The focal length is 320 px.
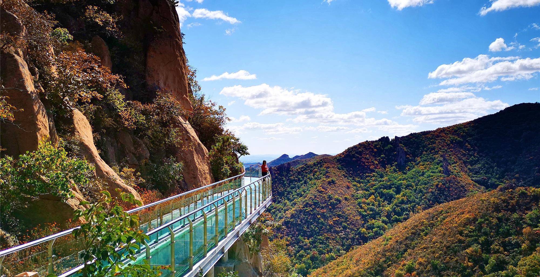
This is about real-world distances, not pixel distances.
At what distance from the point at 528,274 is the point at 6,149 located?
3496 cm

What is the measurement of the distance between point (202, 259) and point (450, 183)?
193ft

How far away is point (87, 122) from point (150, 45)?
7.62 meters

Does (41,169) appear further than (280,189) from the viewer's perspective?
No

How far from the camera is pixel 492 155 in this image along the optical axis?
61500mm

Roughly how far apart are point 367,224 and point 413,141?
103 ft

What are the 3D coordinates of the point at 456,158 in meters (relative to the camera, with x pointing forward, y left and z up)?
(64.31, -37.19, -4.04)

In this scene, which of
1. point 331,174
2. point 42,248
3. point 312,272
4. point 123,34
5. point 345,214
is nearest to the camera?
point 42,248

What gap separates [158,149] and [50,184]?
7844mm

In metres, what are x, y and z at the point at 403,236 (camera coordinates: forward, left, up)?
(39.31, -16.31, -11.95)

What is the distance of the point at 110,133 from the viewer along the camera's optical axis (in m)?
12.3

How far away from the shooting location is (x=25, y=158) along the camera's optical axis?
6.16m

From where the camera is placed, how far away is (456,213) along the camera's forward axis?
38.4m

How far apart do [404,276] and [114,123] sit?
3179cm

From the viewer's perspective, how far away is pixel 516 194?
36844 mm

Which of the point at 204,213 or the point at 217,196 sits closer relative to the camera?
the point at 204,213

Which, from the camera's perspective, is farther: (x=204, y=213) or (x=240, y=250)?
(x=240, y=250)

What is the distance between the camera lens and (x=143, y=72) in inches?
627

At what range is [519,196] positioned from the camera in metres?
36.8

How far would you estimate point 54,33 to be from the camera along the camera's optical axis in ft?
31.7

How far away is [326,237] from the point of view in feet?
168

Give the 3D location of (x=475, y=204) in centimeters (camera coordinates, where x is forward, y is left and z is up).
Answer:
(3841, -2443, -782)

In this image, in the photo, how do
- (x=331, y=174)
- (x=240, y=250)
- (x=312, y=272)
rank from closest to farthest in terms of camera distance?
1. (x=240, y=250)
2. (x=312, y=272)
3. (x=331, y=174)
